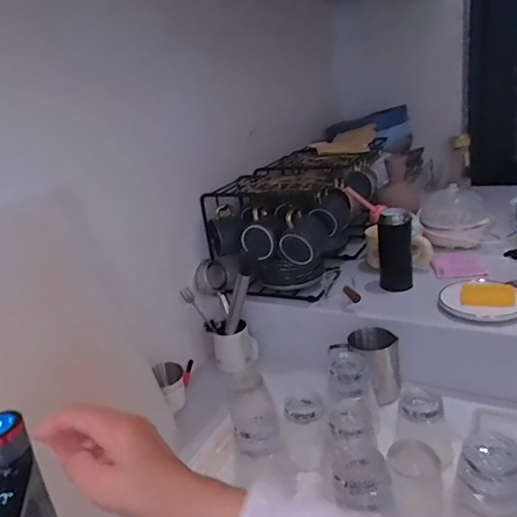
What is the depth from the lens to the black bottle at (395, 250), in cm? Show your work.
Opposite edges: (394, 208), (395, 292)
Real size across the line of sight ≈ 17.0 cm
Size in pixels = √((395 − 394)² + (292 − 208)²) = 84 px
Focal length ≈ 480 px
Distance from the camera = focal length × real size ÷ size in pixels = 480 × 17.0 ÷ 84 = 97.1 cm
